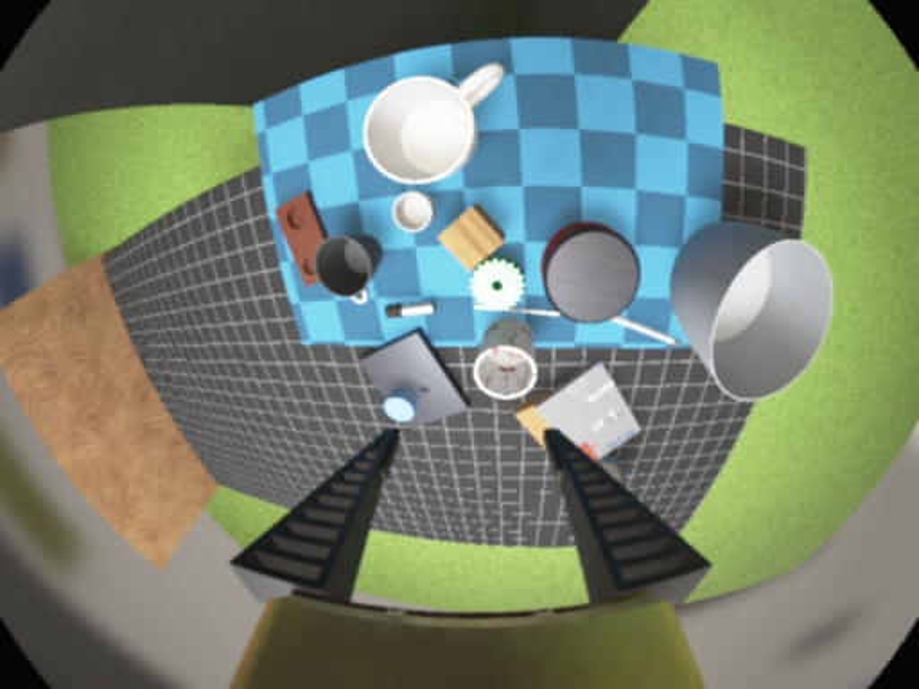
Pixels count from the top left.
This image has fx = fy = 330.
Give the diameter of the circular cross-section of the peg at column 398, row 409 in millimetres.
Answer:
33
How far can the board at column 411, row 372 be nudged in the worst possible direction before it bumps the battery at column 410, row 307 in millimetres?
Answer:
15
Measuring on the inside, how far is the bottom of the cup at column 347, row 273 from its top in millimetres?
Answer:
42
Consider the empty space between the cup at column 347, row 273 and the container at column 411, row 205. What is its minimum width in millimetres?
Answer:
30
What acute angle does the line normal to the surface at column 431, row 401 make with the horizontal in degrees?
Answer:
89
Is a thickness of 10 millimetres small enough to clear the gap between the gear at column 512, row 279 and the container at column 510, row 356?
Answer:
Yes
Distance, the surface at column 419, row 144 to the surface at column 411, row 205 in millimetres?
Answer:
56
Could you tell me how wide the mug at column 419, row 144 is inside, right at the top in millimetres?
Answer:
74
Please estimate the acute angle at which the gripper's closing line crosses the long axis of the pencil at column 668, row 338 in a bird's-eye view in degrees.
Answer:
15
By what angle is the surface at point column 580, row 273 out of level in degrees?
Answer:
0
